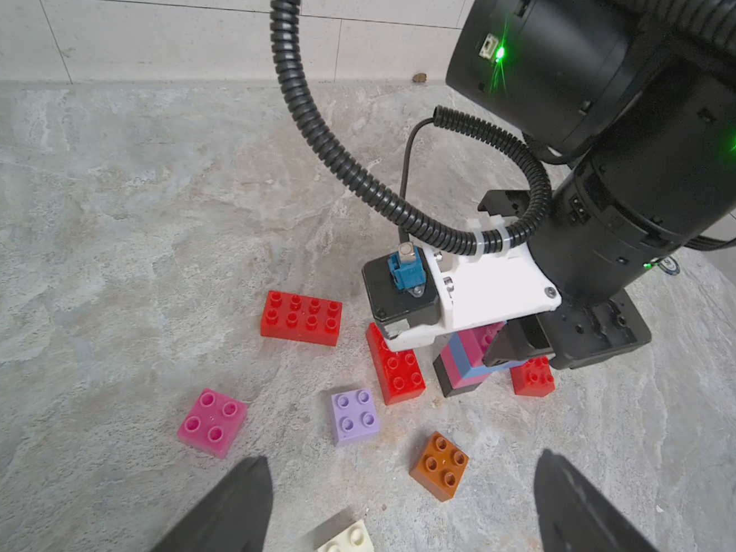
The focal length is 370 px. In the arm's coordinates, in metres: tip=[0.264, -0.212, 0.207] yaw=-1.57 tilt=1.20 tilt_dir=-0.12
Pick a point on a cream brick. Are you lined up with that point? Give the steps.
Cream brick: at (352, 548)
Spot straight below the gripper: (321, 544)
Offset right in the picture ≈ 0.018 m
Offset up in the picture ≈ -0.002 m
Picture right, in the arm's axes = (cos(yaw), sin(yaw)) = (cos(-1.57), sin(-1.57)) = (0.001, -1.000)
Picture up, in the arm's axes = (-sin(yaw), cos(yaw)) = (1.000, 0.001)
Move = offset right × picture right + offset up × picture up = 0.018 × (0.001, -1.000) + (-0.002) × (1.000, 0.001) = (-0.002, -0.018) m
Goal = tip + move = (0.264, -0.212) + (-0.002, -0.018) = (0.262, -0.230) m
Distance to move = √((-0.002)² + (-0.018)²) = 0.018 m
Lined up (within 0.02 m)? 0.018 < 0.02, so yes
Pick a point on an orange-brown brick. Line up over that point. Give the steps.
Orange-brown brick: at (439, 464)
Spot straight below the gripper: (321, 544)
Offset right in the picture ≈ 0.077 m
Offset up in the picture ≈ 0.045 m
Picture right, in the arm's axes = (cos(yaw), sin(yaw)) = (cos(-1.57), sin(-1.57)) = (0.001, -1.000)
Picture up, in the arm's axes = (-sin(yaw), cos(yaw)) = (1.000, 0.001)
Move = offset right × picture right + offset up × picture up = 0.077 × (0.001, -1.000) + 0.045 × (1.000, 0.001) = (0.045, -0.077) m
Goal = tip + move = (0.264, -0.212) + (0.045, -0.077) = (0.309, -0.289) m
Distance to move = √(0.045² + (-0.077)²) = 0.089 m
Lined up before moving (within 0.02 m)? 0.089 ≥ 0.02, so no
